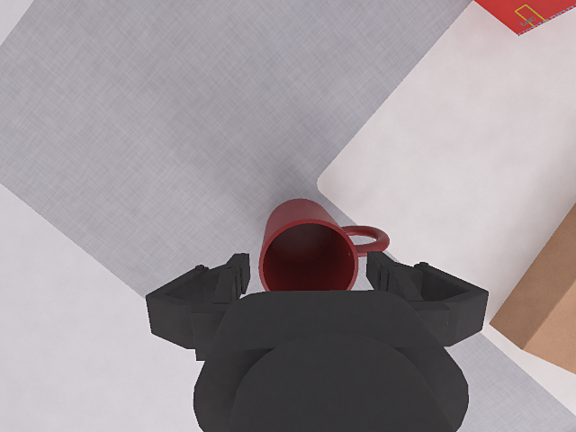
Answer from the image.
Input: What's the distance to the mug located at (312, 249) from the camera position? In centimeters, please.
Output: 27.9 cm
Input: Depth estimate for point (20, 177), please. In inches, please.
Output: 10.2 in
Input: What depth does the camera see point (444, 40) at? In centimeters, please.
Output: 24.3 cm
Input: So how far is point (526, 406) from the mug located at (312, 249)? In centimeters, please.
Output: 35.7 cm
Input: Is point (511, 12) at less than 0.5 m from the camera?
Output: yep
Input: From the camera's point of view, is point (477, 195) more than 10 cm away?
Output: yep
